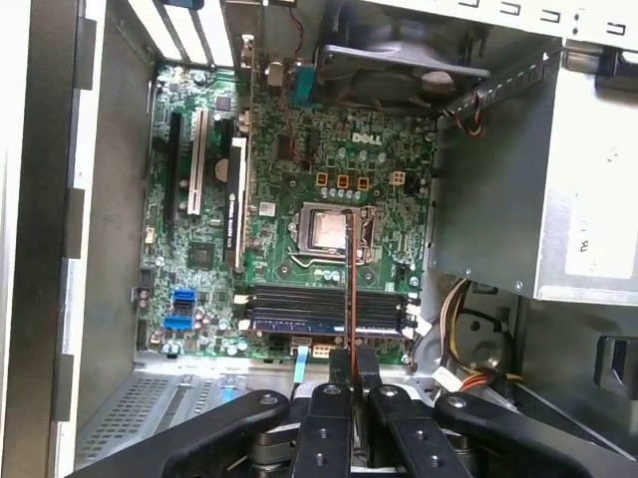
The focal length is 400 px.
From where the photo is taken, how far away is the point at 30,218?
0.570ft

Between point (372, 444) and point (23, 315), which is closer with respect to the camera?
point (372, 444)

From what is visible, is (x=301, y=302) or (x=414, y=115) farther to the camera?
(x=301, y=302)

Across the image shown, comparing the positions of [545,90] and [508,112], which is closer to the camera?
[545,90]

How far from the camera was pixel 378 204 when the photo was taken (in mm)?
354

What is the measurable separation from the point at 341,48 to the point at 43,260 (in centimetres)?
17.5

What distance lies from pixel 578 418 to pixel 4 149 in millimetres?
467

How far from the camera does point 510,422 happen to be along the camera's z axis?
0.096 meters

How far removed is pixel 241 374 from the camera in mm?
364

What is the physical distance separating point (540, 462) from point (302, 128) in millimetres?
304

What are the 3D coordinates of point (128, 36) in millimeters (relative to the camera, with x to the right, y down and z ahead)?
(-132, -142, 268)

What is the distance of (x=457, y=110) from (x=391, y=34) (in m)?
0.138

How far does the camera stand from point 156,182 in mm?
328

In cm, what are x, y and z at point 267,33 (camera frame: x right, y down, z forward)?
(-3.4, -13.9, 25.9)

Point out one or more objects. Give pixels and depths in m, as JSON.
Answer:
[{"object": "motherboard", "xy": [299, 178], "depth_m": 0.344}]

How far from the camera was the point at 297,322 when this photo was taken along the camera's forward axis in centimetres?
33.6

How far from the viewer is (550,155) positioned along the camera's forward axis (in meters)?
0.219

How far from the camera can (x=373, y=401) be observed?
114 millimetres
